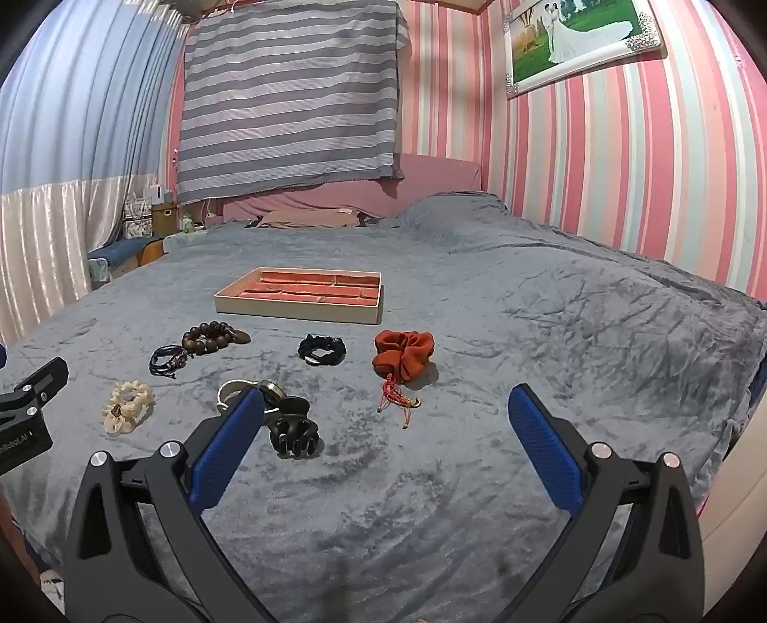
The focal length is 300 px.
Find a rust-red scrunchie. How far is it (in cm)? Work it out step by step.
Position in the image: (403, 355)
Edges: (375, 356), (428, 358)
Size in pixels = sqrt((428 - 375)^2 + (358 - 356)^2) = 53 px
True size: about 6.9 cm
Distance = focal length * true size / size in pixels = 300 * 6.9 / 53 = 39.1 cm
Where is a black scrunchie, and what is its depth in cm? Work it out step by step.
Position in the image: (315, 342)
Edges: (298, 348), (345, 354)
Size in pixels = sqrt((345 - 298)^2 + (354 - 348)^2) = 47 px
True size: about 6.9 cm
Distance = focal length * true size / size in pixels = 300 * 6.9 / 47 = 44.0 cm
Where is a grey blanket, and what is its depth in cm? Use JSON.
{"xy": [291, 98], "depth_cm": 170.5}
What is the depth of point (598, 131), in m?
0.909
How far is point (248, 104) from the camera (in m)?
1.667
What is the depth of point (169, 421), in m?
0.247
